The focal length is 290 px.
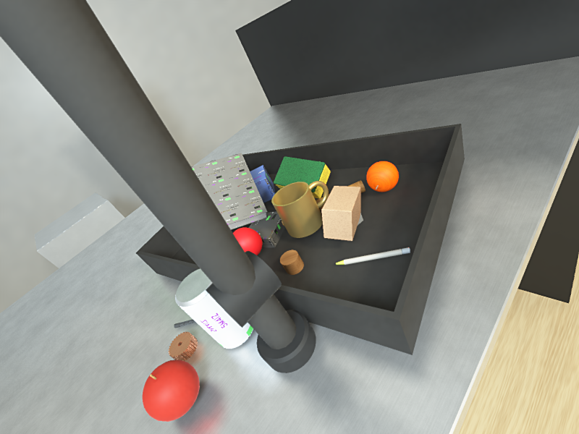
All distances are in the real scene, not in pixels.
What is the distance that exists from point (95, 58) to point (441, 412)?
0.400 metres

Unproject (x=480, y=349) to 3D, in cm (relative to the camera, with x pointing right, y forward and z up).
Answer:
(20.6, 31.9, -14.3)

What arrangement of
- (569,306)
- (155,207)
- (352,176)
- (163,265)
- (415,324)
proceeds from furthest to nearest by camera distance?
(569,306), (352,176), (163,265), (415,324), (155,207)

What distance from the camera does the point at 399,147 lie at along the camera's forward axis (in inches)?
23.84

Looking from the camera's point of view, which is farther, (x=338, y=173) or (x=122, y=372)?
(x=338, y=173)

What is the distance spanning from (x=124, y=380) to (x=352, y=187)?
1.675ft

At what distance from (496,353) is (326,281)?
1043 millimetres

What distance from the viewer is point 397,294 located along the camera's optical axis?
405mm

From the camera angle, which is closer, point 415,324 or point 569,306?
point 415,324

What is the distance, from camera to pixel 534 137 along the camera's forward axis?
0.529m

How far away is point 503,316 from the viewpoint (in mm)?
344

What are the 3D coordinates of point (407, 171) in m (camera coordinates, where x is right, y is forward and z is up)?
(0.242, 0.603, 0.093)

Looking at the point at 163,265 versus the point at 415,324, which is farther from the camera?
the point at 163,265

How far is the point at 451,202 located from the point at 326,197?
217 millimetres

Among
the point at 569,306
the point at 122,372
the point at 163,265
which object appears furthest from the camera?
the point at 569,306

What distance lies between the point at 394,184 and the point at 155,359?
529 mm

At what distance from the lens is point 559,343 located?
3.458 ft

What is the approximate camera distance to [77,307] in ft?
2.481

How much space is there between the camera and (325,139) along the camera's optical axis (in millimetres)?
903

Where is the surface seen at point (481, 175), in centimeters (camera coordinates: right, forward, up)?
(33.4, 51.3, 7.2)

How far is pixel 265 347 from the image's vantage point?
39.0 cm

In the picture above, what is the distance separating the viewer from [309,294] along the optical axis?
37.5cm

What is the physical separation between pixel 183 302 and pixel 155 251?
364 mm
